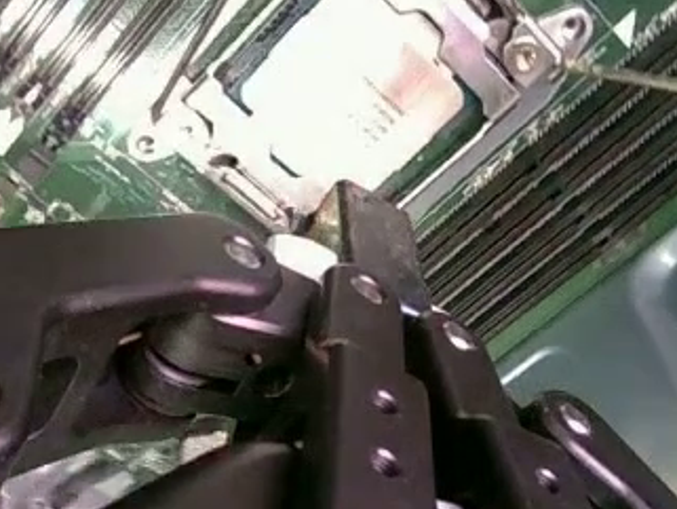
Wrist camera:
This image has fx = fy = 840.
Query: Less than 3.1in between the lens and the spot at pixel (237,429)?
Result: Nope
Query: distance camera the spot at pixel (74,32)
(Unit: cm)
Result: The spot at pixel (74,32) lies at roughly 20.0cm from the camera.
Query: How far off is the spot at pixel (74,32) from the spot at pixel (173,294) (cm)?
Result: From the spot at pixel (173,294) to the spot at pixel (74,32) it is 12.3cm.
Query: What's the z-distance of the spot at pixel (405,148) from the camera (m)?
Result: From the lens, the spot at pixel (405,148) is about 0.212m away.
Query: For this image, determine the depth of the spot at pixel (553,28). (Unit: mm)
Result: Seen from the camera, the spot at pixel (553,28) lies at a depth of 206mm.
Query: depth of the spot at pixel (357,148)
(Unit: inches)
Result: The distance between the lens and the spot at pixel (357,148) is 8.3in.
